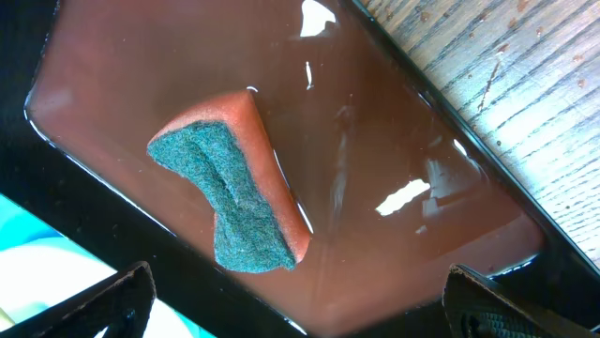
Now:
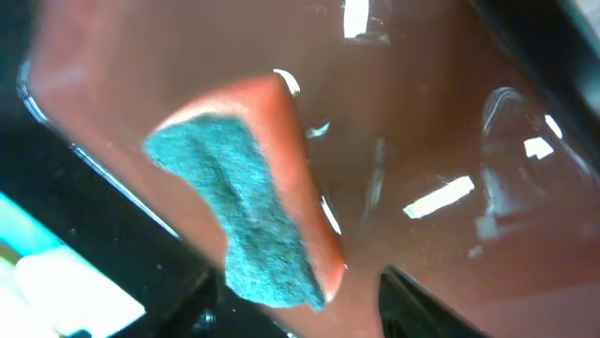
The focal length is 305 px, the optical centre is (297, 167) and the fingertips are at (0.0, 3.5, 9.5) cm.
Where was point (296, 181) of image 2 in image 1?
[267, 168]
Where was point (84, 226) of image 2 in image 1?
[87, 226]
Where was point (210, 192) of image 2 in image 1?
[202, 180]
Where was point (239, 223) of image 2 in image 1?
[225, 203]
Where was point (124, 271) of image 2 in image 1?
[125, 262]
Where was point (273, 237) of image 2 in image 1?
[252, 213]
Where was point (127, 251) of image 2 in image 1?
[124, 245]
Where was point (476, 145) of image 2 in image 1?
[415, 144]
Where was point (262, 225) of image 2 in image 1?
[243, 204]
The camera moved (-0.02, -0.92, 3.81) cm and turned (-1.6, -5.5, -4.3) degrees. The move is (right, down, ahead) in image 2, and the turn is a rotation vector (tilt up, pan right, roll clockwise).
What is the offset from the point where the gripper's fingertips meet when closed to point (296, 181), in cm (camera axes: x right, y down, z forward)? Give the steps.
Same point in image 1: (267, 168)
Lens distortion: small
With the camera's turn undone = (267, 168) rotated by (1.6, 5.5, 4.3) degrees = (297, 158)
Disparity in y = 158 - 181 = -23 px
Pixels from centre = 158 - 167 = -9 px
Depth = (focal length * move down - pixels from centre * move ahead) / disparity = (305 * (-0.92) - (-9) * 3.81) / (-23) = (-280.6 - (-34.29)) / (-23) = -246.31 / (-23) = 10.7 cm
Right of the camera = (x - centre x) * depth / focal length = (296 - 297) * 10.7 / 305 = 0.0 cm
Down from the camera = (y - centre y) * depth / focal length = (181 - 167) * 10.7 / 305 = 0.5 cm
Offset = (right, down, depth) - fingertips = (0.0, 0.5, 10.7) - (0.0, 3.5, 9.5) = (0.0, -3.0, 1.2) cm
Between the fingers? no
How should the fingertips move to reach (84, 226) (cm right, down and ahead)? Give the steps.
Same point in image 1: (87, 226)
Lens distortion: small
With the camera's turn undone = (87, 226) rotated by (1.6, 5.5, 4.3) degrees = (125, 200)
Disparity in x = 125 - 84 = 41 px
Pixels from centre = 125 - 297 = -172 px
Depth = (focal length * move right - pixels from centre * move ahead) / disparity = (305 * (-0.02) - (-172) * 3.81) / 41 = (-6.1 - (-655.32)) / 41 = 649.22 / 41 = 15.8 cm
Right of the camera = (x - centre x) * depth / focal length = (84 - 297) * 15.8 / 305 = -11.0 cm
Down from the camera = (y - centre y) * depth / focal length = (226 - 167) * 15.8 / 305 = 3.1 cm
Offset = (right, down, depth) - fingertips = (-11.0, 3.1, 15.8) - (0.0, 3.5, 9.5) = (-11.0, -0.4, 6.3) cm
Between the fingers? no
